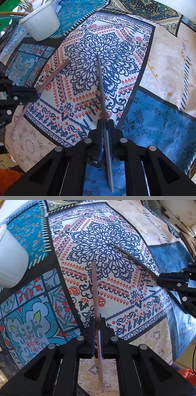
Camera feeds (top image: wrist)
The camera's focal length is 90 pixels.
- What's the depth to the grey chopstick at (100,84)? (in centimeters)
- 13 cm
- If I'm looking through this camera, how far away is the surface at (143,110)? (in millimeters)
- 123 mm
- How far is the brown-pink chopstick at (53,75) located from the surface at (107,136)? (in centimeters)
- 13 cm
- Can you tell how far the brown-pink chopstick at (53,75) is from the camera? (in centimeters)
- 15 cm
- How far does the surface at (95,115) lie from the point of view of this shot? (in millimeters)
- 128 mm
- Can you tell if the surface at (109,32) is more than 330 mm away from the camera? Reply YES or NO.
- NO
